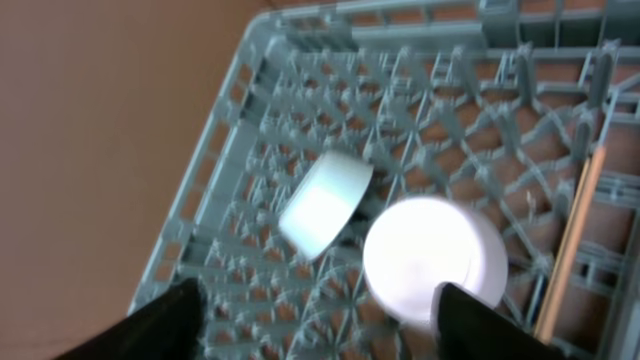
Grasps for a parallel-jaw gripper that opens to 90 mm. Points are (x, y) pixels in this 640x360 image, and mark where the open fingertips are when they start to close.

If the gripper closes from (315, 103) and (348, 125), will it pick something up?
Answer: No

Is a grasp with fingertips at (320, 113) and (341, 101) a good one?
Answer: Yes

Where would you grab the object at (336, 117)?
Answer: [[323, 119], [341, 102]]

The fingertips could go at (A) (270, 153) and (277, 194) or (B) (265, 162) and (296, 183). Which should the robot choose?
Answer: B

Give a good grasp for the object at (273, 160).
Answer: [[276, 150], [282, 191]]

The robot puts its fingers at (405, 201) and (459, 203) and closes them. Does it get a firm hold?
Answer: No

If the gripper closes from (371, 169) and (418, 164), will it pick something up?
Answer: No

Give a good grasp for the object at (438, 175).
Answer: [[422, 186], [443, 156]]

